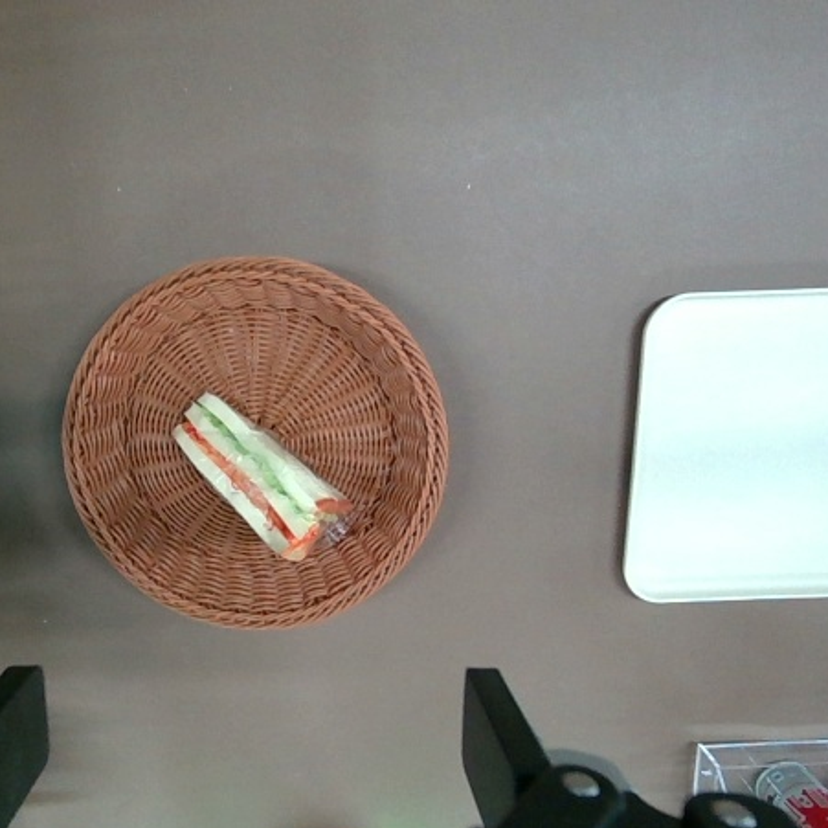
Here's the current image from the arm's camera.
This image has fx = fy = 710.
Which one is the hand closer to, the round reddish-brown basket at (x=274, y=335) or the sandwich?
The sandwich
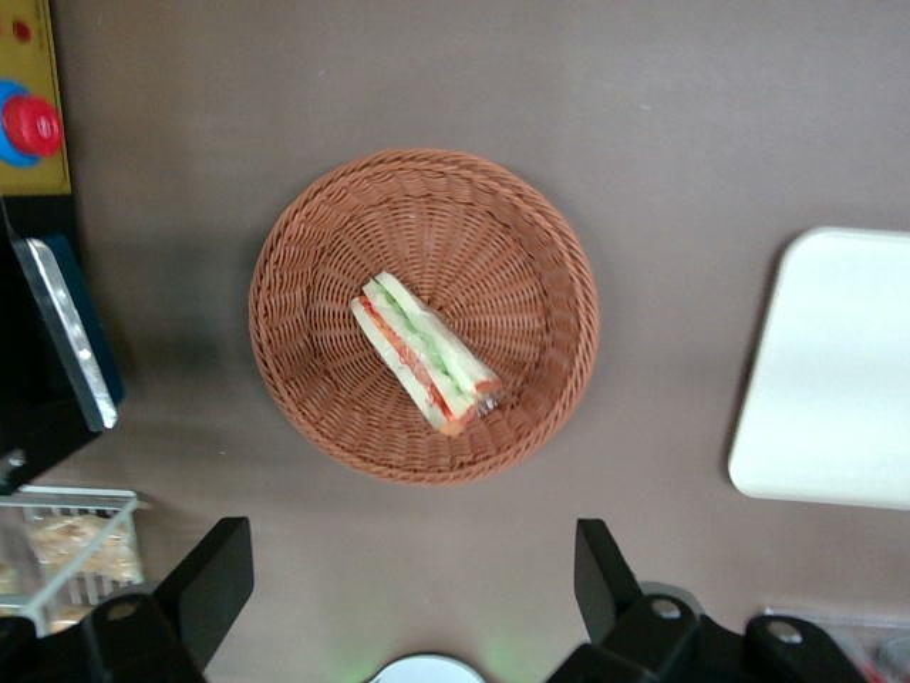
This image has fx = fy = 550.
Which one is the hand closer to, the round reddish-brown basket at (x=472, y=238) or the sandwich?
The sandwich
